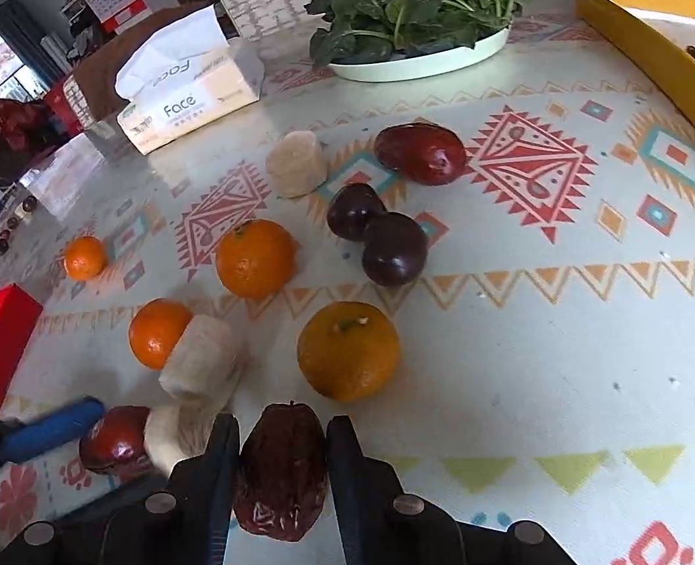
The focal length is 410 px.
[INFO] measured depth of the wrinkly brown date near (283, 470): 10.0 cm
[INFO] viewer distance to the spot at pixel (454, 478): 11.1 cm
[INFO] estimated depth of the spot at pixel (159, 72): 33.8 cm
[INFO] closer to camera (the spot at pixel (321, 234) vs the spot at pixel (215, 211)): the spot at pixel (321, 234)
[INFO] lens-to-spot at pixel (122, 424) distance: 13.2 cm
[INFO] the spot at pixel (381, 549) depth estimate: 6.6 cm
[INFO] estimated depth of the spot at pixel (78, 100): 81.1 cm
